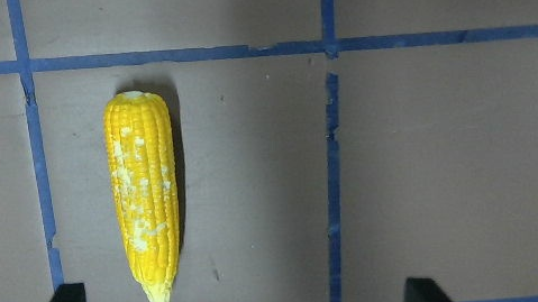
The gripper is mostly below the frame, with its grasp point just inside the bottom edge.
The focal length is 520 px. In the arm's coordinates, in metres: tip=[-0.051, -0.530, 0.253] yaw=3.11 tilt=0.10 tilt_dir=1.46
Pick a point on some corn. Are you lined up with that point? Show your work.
Corn: at (138, 136)
Going straight down, the gripper lands at: (220, 112)
Error right in the picture: about -0.059 m
Error up in the picture: about -0.006 m
Picture right, in the arm's axes = (cos(yaw), sin(yaw)) = (cos(3.11), sin(3.11)) = (-1.000, 0.032)
Picture up, in the arm's axes = (-sin(yaw), cos(yaw)) = (-0.032, -1.000)
Move = error right * picture right + error up * picture up = -0.059 * (-1.000, 0.032) + (-0.006) * (-0.032, -1.000) = (0.059, 0.004) m
Target = tip + move = (-0.051, -0.530) + (0.059, 0.004) = (0.008, -0.526) m
Length of the move = sqrt(0.059^2 + 0.004^2) = 0.059 m
Lined up (within 0.02 m)? 0.059 >= 0.02, so no
